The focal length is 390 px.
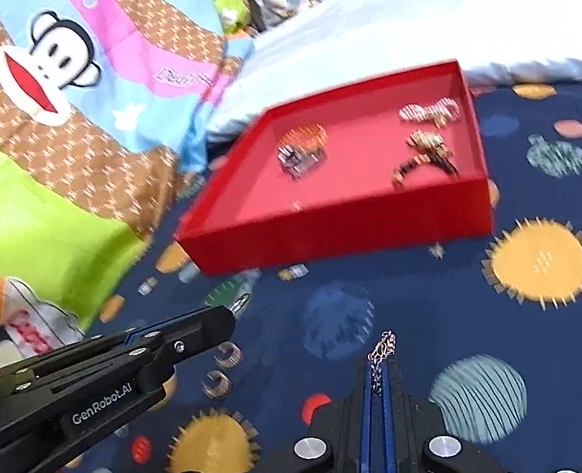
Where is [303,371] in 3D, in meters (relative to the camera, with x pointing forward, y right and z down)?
(0.225, 0.006, 0.080)

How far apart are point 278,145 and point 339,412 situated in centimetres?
42.7

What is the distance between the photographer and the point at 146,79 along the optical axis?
635mm

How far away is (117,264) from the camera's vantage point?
1.469 ft

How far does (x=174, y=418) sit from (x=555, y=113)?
416mm

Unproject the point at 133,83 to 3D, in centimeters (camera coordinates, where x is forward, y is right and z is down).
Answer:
(62.2, -28.8, -26.9)

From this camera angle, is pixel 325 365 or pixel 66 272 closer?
pixel 325 365

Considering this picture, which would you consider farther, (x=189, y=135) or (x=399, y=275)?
(x=189, y=135)

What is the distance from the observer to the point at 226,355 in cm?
26.3

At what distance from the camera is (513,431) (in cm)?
14.2

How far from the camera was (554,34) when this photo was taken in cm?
37.8

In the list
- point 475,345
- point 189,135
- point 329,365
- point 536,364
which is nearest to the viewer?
point 536,364

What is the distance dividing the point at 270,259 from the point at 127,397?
201mm

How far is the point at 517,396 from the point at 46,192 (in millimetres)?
533

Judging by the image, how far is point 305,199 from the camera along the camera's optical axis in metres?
0.36

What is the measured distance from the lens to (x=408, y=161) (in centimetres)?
32.6

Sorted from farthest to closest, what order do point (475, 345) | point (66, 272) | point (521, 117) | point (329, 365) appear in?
point (66, 272) > point (521, 117) > point (329, 365) > point (475, 345)

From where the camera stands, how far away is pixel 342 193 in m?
0.34

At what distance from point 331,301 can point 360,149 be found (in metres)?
0.19

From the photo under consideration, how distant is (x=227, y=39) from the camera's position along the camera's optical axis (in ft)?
2.81

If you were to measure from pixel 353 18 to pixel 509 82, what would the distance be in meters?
0.54

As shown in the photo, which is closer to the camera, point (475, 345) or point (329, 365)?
point (475, 345)

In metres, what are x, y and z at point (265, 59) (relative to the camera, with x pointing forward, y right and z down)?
(0.749, -0.066, -0.360)
